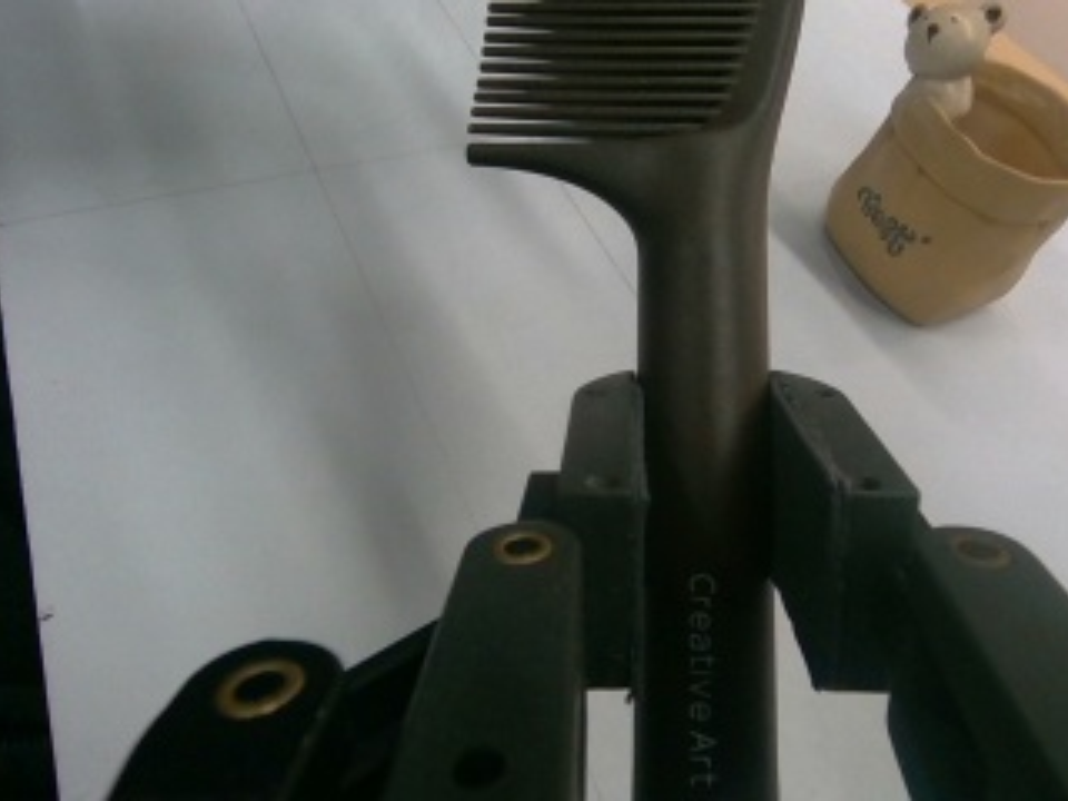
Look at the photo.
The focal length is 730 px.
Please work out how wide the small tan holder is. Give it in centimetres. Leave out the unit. 9.8
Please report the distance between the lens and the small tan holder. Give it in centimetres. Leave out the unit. 25.6
